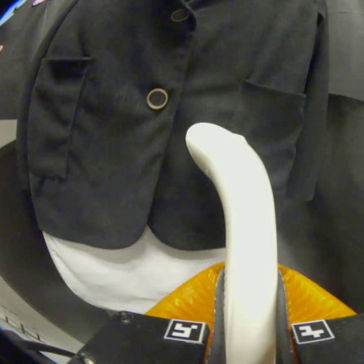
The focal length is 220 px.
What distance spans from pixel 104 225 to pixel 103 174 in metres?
0.058

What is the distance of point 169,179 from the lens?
21.2cm

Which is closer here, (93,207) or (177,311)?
(177,311)

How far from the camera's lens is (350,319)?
46 millimetres

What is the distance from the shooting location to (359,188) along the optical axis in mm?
386

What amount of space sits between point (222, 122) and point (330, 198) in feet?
1.518

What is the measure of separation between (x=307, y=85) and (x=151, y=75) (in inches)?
6.69

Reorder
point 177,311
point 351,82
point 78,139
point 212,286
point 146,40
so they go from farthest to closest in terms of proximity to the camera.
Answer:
1. point 351,82
2. point 78,139
3. point 146,40
4. point 212,286
5. point 177,311

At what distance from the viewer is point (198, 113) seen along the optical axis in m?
0.184

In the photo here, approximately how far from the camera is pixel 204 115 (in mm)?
185

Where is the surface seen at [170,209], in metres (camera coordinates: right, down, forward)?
(-0.012, 0.032, 0.223)

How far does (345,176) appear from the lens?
42.2 cm

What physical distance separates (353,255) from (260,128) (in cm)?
49.8

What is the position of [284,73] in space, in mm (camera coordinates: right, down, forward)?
(94, -129, 177)

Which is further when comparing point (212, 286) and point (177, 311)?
point (212, 286)

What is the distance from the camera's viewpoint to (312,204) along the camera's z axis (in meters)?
0.529

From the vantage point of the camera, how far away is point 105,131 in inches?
7.30

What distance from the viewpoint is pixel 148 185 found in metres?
0.204

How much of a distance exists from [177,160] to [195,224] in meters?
0.080

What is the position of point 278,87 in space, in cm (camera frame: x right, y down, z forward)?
(8.9, -11.1, 18.3)

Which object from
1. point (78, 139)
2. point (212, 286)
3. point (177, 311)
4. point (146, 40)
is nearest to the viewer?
point (177, 311)

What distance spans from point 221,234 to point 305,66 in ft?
0.773

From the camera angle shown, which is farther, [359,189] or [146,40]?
[359,189]
